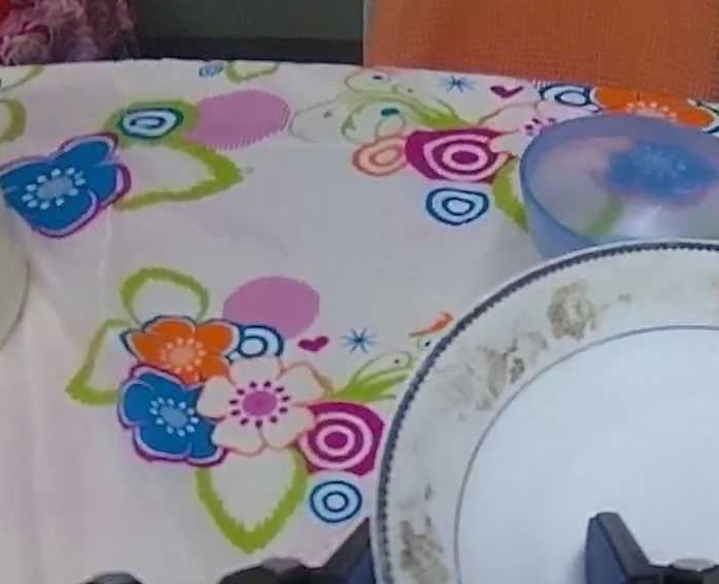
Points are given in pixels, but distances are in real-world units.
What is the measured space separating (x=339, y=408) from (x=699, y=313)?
0.12m

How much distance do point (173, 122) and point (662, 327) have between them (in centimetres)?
28.5

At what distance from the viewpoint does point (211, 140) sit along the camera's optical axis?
0.37 meters

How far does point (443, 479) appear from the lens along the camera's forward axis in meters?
0.16

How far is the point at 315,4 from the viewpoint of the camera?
4.605 ft

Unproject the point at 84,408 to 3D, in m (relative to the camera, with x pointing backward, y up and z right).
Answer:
(-0.252, -0.038, -0.096)

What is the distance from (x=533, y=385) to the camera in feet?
0.59

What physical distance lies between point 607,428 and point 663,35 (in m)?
0.67

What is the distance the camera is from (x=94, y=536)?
0.705 ft

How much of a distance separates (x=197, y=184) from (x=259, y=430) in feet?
0.47

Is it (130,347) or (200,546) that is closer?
(200,546)

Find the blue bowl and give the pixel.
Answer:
(657, 183)

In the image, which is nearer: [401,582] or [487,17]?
[401,582]

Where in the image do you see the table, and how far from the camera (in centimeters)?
[289,235], 31.5 centimeters

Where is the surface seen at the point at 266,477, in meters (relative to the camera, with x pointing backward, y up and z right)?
(-0.229, -0.055, -0.029)

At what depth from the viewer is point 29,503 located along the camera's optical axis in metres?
0.22

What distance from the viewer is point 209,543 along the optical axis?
213 mm

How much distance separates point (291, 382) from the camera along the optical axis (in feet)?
0.84

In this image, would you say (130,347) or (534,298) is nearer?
(534,298)
